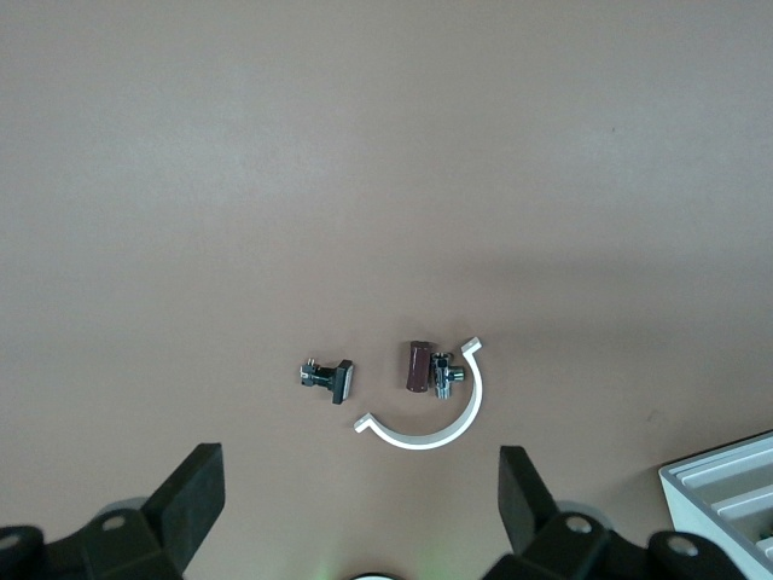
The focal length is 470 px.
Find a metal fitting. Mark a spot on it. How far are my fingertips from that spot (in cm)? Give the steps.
Where the fingertips would meet: pixel (360, 472), depth ≈ 16.4 cm
Metal fitting: pixel (443, 376), depth ≈ 60.3 cm
Forward = object depth - fingertip depth = 60.3 - 16.4 = 43.9 cm
Right of the fingertips ≈ 7.9 cm
Down from the fingertips ≈ 4.2 cm
Total distance = √(forward² + right² + down²) = √(43.9² + 7.9² + 4.2²) = 44.8 cm
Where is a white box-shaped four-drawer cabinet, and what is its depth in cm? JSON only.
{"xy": [726, 496], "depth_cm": 60.7}
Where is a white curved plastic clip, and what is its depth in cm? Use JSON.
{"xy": [424, 438], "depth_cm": 63.4}
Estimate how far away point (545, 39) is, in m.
0.546
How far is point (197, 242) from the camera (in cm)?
58.1
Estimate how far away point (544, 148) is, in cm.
57.0
